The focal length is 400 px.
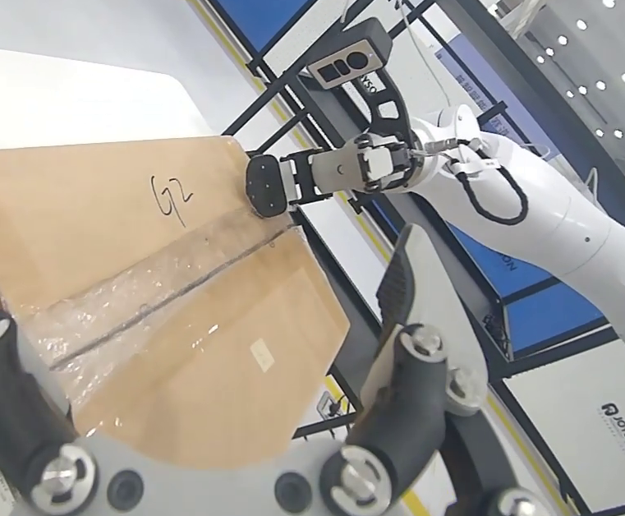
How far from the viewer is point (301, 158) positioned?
377 mm

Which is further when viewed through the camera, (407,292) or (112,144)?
(112,144)

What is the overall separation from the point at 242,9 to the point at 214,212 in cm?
336.5

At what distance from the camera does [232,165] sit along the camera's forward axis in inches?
15.00

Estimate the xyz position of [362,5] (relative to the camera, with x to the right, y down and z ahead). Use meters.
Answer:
(0.107, -0.504, 0.776)

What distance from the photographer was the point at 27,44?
1.238 m

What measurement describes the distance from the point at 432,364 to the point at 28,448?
77 millimetres

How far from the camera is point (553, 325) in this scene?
9.345 ft

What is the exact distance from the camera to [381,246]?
127.33 inches

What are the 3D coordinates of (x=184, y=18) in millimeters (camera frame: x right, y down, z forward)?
(-898, -1760, 2590)

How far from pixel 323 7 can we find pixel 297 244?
3.039 metres

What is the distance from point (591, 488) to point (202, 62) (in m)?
4.068

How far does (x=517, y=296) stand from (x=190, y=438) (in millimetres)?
1202

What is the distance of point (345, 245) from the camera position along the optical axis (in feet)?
8.970

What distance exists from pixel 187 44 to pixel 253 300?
268.5cm

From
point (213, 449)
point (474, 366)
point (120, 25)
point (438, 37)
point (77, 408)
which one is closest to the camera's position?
point (474, 366)

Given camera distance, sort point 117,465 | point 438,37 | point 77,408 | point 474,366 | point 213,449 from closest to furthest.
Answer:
point 117,465 < point 474,366 < point 77,408 < point 213,449 < point 438,37

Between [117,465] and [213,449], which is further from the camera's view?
[213,449]

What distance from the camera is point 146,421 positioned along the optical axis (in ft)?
0.602

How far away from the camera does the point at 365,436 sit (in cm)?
7.3

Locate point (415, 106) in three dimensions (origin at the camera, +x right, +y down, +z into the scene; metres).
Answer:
(0.714, -1.057, 2.874)

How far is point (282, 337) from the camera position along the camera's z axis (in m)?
0.318

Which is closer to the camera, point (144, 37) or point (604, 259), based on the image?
point (604, 259)
